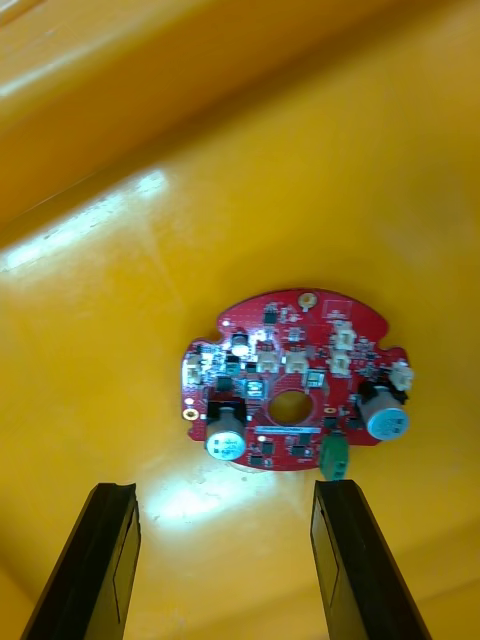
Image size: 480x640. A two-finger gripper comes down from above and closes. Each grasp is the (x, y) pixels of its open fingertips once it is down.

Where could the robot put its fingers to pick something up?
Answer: [[179, 420], [271, 423]]

